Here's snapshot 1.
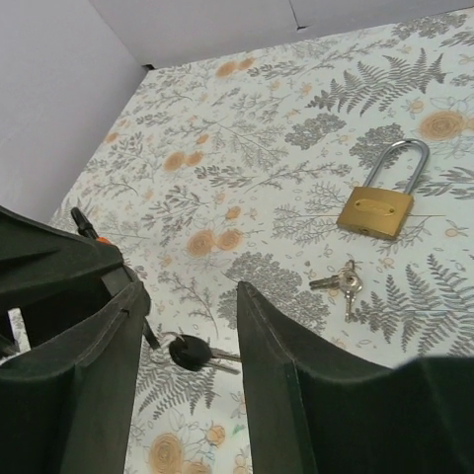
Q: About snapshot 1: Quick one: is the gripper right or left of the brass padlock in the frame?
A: Left
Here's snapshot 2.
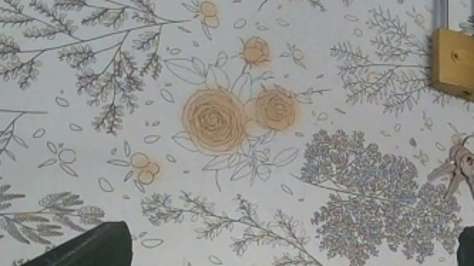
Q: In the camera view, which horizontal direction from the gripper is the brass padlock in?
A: Right
